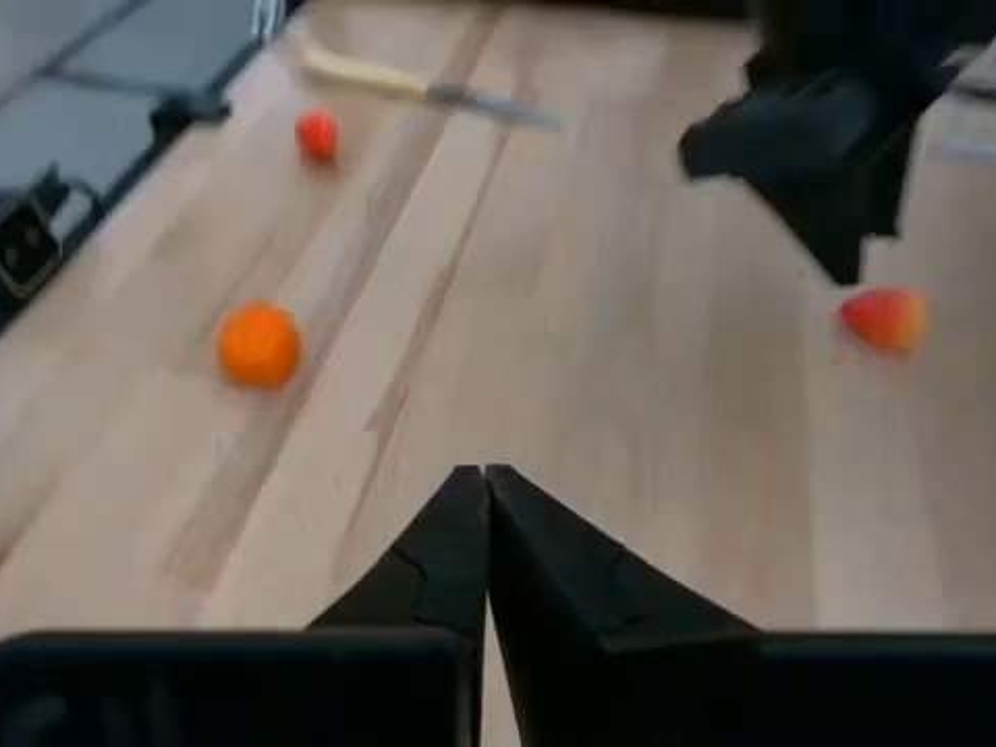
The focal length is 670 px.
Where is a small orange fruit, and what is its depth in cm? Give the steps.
Position in the image: (260, 335)
Edges: (259, 301), (259, 386)
Size in pixels = 386 - 301 = 85 px
Actual size: about 4.3 cm
Depth = focal length * actual size / size in pixels = 670 * 4.3 / 85 = 33.9 cm
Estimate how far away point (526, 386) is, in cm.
33.2
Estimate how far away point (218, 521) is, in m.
0.29
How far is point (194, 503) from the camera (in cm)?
30.0
